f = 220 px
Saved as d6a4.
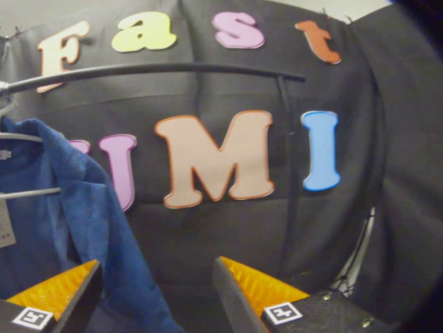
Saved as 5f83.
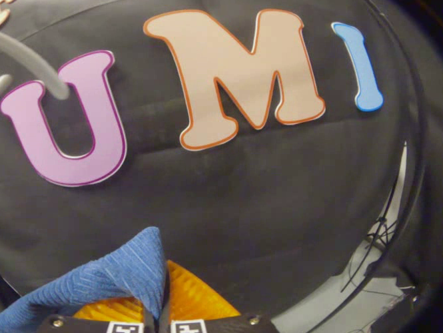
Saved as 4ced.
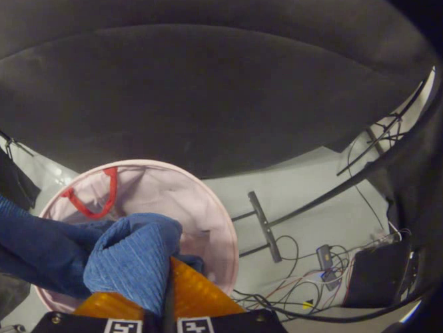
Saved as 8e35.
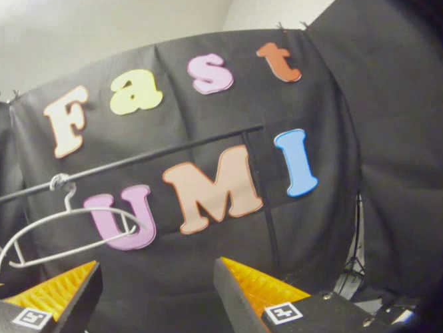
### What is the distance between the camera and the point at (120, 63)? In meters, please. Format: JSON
{"estimate_m": 0.825}

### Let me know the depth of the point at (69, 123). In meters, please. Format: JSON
{"estimate_m": 0.759}

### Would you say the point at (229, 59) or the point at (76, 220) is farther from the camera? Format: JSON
{"estimate": "point at (229, 59)"}

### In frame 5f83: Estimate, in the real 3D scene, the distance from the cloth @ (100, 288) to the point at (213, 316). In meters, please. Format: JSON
{"estimate_m": 0.058}

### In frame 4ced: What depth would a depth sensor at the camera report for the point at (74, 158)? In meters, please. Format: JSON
{"estimate_m": 0.563}

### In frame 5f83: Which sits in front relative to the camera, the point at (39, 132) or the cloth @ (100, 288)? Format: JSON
{"estimate": "cloth @ (100, 288)"}

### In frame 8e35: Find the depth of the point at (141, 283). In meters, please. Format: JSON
{"estimate_m": 0.719}

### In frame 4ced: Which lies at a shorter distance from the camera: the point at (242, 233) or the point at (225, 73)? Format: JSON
{"estimate": "point at (225, 73)"}

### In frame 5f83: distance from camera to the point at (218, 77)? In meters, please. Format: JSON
{"estimate_m": 0.358}

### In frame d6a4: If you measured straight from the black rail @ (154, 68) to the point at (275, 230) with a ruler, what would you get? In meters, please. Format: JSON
{"estimate_m": 0.641}

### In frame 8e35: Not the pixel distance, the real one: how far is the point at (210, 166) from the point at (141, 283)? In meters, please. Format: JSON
{"estimate_m": 0.621}

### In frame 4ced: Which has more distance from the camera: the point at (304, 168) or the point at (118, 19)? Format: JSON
{"estimate": "point at (304, 168)"}

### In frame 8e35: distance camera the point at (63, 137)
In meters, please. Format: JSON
{"estimate_m": 0.752}

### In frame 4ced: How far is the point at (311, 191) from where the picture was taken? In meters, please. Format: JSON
{"estimate_m": 0.901}

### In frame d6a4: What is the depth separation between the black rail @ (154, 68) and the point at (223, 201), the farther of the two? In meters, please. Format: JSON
{"estimate_m": 0.396}

